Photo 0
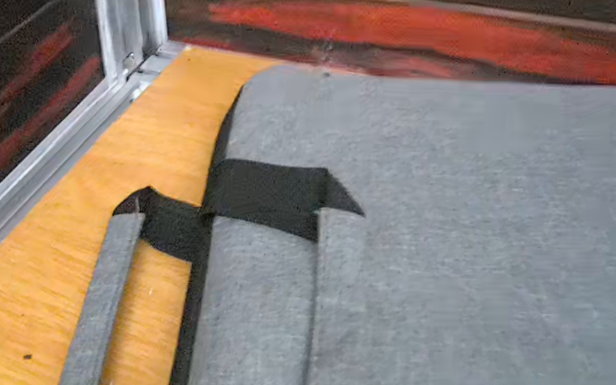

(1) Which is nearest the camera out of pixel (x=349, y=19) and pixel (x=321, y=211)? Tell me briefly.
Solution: Closer: pixel (x=321, y=211)
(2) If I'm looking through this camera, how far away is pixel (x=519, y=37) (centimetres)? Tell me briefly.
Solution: Estimated at 41.9 centimeters.
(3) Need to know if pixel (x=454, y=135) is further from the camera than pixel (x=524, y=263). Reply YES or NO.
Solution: YES
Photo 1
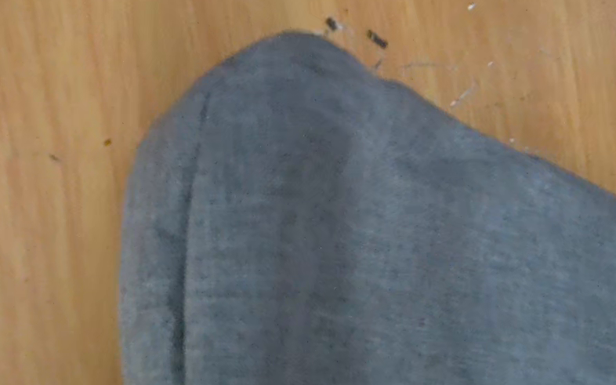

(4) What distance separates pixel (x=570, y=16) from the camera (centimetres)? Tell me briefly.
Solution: Roughly 22.3 centimeters.
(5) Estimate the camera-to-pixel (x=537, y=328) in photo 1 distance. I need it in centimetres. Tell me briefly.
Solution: I'd estimate 15.0 centimeters.
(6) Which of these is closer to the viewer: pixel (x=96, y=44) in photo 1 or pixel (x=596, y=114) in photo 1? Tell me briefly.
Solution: Should be pixel (x=96, y=44) in photo 1.
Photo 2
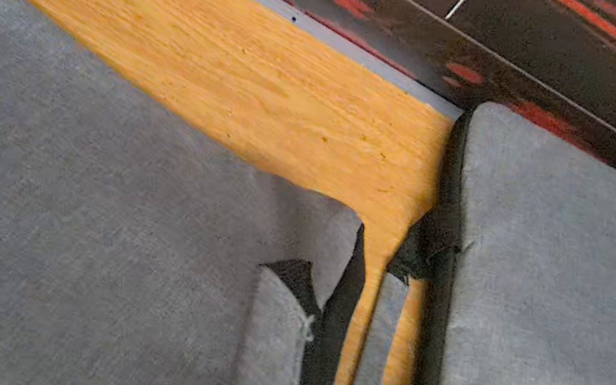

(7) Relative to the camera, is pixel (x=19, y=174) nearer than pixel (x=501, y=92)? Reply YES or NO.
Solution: YES
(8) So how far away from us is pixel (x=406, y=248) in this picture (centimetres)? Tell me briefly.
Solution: About 39.3 centimeters from the camera.
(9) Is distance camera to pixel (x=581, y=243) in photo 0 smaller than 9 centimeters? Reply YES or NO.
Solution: NO
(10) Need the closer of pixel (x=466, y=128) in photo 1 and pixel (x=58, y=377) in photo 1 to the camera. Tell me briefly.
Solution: Pixel (x=58, y=377) in photo 1 sits closer.
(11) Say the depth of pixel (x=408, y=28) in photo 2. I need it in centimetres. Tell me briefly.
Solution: Looks like 48.0 centimeters.
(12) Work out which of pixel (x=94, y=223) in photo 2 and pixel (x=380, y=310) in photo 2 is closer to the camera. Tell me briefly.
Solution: Should be pixel (x=94, y=223) in photo 2.
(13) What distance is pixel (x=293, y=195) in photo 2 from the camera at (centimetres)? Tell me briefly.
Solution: That's 32.9 centimeters.
